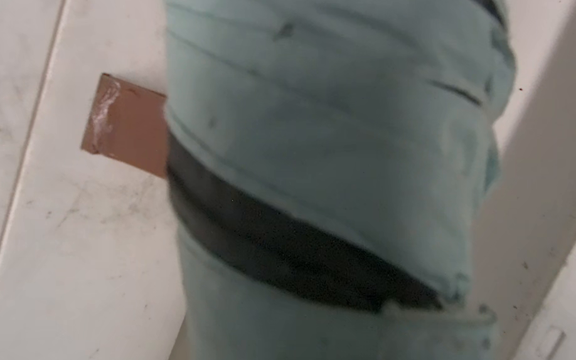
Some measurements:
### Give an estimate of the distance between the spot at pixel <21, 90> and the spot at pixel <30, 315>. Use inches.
approx 2.9 in

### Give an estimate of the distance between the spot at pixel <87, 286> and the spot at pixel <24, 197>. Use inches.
approx 1.8 in

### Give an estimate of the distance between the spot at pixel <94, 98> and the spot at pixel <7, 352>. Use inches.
approx 3.4 in

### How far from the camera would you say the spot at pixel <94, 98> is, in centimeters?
13.1 cm from the camera.

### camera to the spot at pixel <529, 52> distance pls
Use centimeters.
16.4 cm, roughly.

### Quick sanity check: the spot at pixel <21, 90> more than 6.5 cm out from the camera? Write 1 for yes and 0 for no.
1

